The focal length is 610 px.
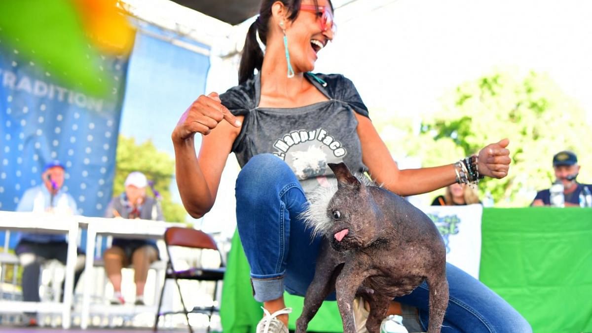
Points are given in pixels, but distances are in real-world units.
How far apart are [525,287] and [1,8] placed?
5736mm

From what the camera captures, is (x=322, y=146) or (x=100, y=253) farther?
(x=100, y=253)

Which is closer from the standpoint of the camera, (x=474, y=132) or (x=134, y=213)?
(x=134, y=213)

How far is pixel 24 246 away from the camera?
22.0 ft

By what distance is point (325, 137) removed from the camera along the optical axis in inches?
72.8

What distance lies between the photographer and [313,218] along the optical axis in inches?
47.4

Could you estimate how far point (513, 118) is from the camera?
21.9 metres

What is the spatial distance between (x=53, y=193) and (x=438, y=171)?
603 cm

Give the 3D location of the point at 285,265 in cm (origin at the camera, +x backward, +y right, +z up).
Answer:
(-164, -3, -27)

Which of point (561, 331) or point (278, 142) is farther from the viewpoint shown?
point (561, 331)

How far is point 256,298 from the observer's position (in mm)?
1667

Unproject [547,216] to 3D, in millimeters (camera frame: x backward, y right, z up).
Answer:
(-4402, 1822, -365)

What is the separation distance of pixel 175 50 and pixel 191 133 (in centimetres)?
687

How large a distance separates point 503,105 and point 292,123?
842 inches

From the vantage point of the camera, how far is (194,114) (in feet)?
4.16

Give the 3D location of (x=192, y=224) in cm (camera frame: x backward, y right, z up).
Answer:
(-936, -159, -90)

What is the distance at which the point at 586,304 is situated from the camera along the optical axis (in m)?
4.38

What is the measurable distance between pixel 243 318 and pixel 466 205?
1874 mm

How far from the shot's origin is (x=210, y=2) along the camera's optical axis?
6980 millimetres

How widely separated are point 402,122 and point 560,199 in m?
17.3

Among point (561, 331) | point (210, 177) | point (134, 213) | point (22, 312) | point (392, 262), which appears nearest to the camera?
point (392, 262)

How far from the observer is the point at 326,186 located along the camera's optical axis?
55.9 inches

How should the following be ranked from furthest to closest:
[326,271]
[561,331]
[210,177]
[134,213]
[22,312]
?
[134,213] → [22,312] → [561,331] → [210,177] → [326,271]
